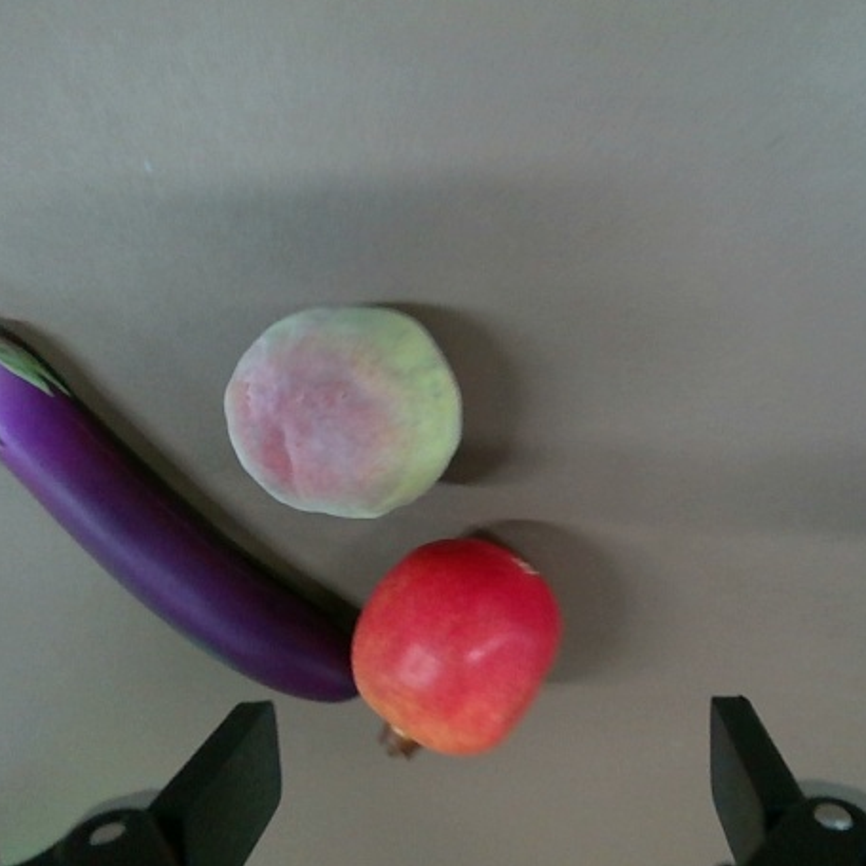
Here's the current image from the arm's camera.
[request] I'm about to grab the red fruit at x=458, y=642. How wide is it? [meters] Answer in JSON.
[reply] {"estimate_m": 0.070}
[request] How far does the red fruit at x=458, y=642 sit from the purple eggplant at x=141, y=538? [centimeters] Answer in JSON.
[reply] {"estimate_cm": 14.9}
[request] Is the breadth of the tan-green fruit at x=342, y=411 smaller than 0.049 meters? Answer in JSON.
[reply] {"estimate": false}
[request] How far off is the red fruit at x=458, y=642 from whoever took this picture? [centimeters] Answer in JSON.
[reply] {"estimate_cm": 25.0}
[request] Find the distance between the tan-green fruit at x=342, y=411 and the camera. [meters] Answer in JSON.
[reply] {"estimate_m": 0.227}
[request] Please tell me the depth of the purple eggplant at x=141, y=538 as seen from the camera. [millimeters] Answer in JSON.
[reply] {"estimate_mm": 301}
